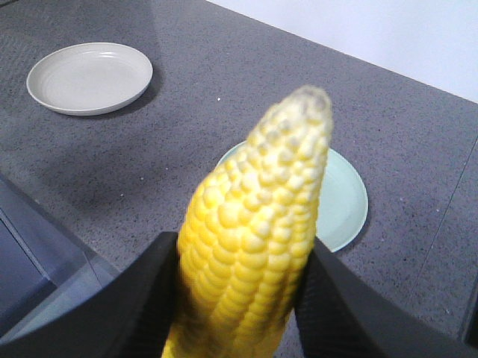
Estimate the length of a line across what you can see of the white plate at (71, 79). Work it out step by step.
True size ≈ 19.6 cm
Edge pixels: (26, 79), (151, 79)
Apparent size = 151 - 26 = 125 px
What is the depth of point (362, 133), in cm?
58.2
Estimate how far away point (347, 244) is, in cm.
44.5
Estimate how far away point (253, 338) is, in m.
0.10
